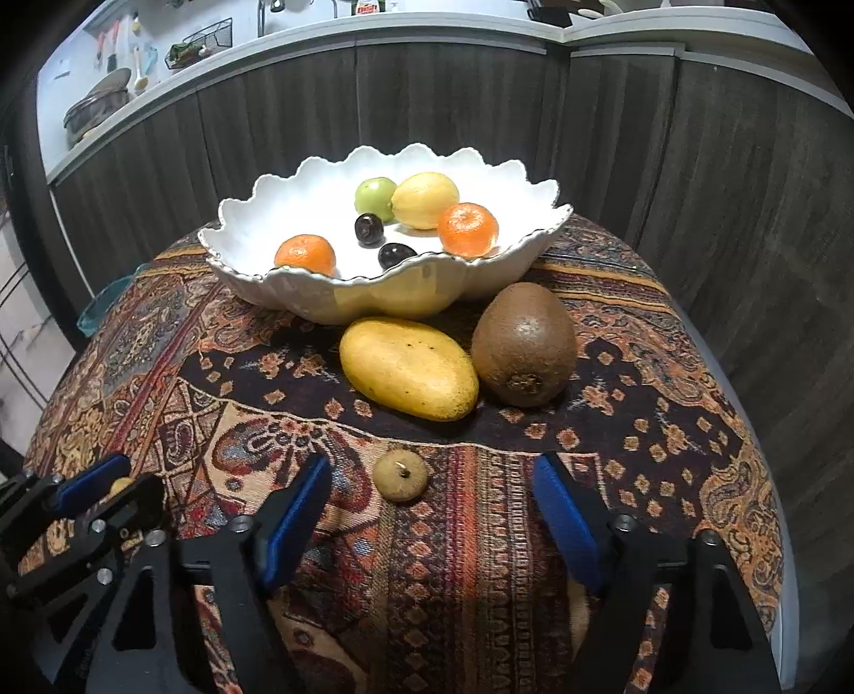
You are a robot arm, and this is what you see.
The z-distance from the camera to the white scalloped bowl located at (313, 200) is thirty centimetres.
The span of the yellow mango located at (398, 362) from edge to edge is four centimetres.
